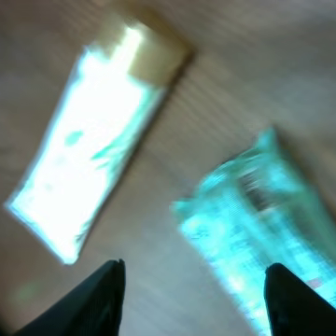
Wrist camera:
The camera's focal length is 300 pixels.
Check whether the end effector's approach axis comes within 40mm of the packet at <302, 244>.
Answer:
no
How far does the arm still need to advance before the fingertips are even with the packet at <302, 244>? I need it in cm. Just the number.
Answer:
6
